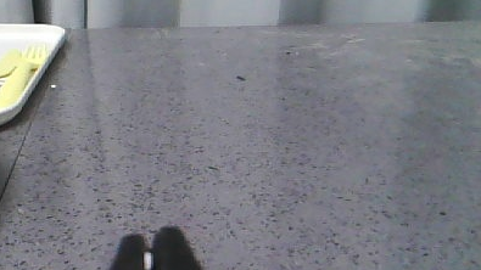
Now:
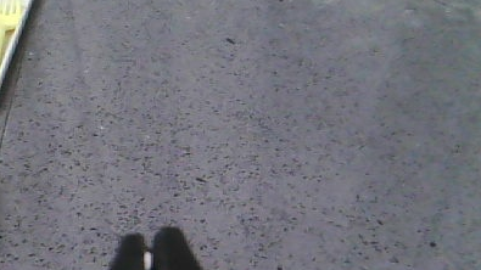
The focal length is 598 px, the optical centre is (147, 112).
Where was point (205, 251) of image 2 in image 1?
[217, 215]
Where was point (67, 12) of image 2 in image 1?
[88, 60]
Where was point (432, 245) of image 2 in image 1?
[442, 213]
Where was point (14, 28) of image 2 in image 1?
[38, 67]
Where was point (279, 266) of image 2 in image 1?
[290, 227]
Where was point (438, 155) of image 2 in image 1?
[444, 153]
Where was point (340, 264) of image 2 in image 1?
[351, 226]
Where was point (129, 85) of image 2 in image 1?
[145, 106]
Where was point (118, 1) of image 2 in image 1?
[136, 53]
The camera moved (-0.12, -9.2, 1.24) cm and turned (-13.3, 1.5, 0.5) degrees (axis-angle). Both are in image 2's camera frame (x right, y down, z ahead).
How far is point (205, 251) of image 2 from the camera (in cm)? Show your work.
Match in image 1: (217, 215)
Lens distortion: small
Corrected for the turn = (217, 215) rotated by (13.3, -1.5, -0.5) degrees = (201, 75)
Shift in y = 75 - 251 = -176 px
Pixels from centre = 75 - 112 = -37 px
Depth = (focal length * move down - pixels from centre * move ahead) / shift = (598 * (-9.2) - (-37) * 1.24) / (-176) = (-5501.6 - (-45.88)) / (-176) = -5455.72 / (-176) = 31.0 cm
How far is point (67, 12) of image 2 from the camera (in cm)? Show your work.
Match in image 1: (88, 60)
Lens distortion: small
Corrected for the turn = (88, 60) rotated by (13.3, -1.5, -0.5) degrees = (68, -85)
Shift in y = -85 - 12 = -97 px
Pixels from centre = -85 - 112 = -197 px
Depth = (focal length * move down - pixels from centre * move ahead) / shift = (598 * (-9.2) - (-197) * 1.24) / (-97) = (-5501.6 - (-244.28)) / (-97) = -5257.32 / (-97) = 54.2 cm
